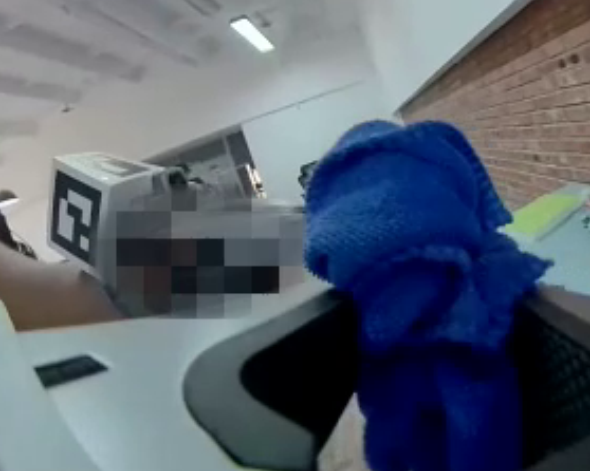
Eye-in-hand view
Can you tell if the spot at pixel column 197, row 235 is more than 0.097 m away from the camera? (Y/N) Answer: Y
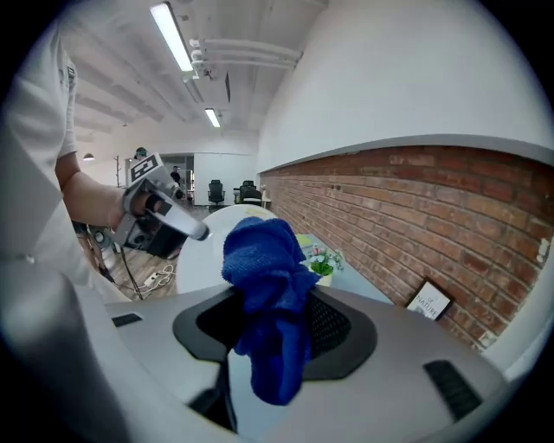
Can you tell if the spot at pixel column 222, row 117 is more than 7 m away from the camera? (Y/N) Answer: N
